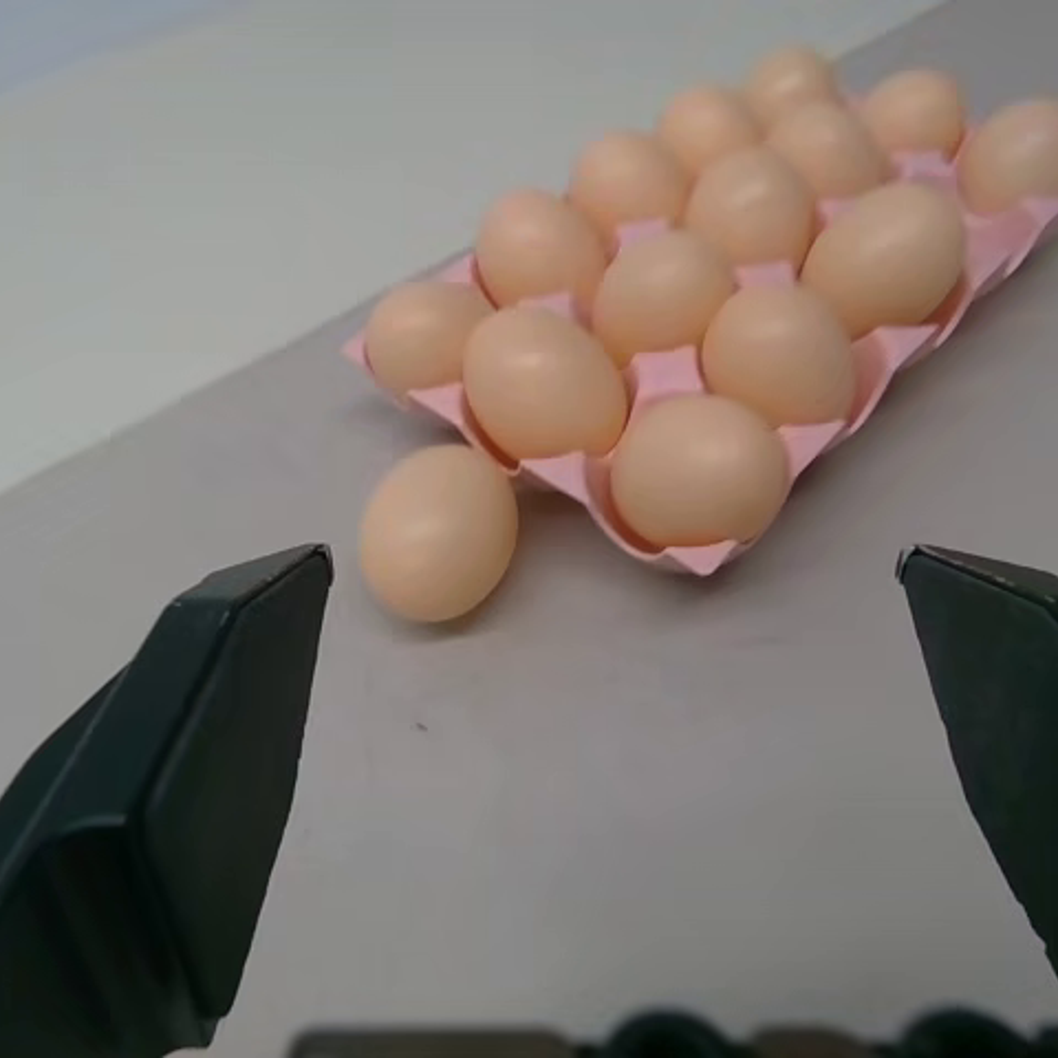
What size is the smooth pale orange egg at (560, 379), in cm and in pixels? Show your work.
Actual size ≈ 3.9 cm
Endpoints: (466, 387), (620, 375)
Apparent size = √((620 − 466)² + (387 − 375)²) = 154 px
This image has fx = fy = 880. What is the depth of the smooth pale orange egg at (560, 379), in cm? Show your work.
Distance from the camera = focal length × actual size ÷ apparent size = 880 × 3.9 ÷ 154 = 22.3 cm
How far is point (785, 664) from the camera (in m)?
0.188
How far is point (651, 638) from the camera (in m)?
0.198
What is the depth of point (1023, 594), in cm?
8.0
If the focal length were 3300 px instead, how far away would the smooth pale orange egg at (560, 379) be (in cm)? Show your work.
Distance from the camera = focal length × actual size ÷ apparent size = 3300 × 3.9 ÷ 154 = 83.6 cm
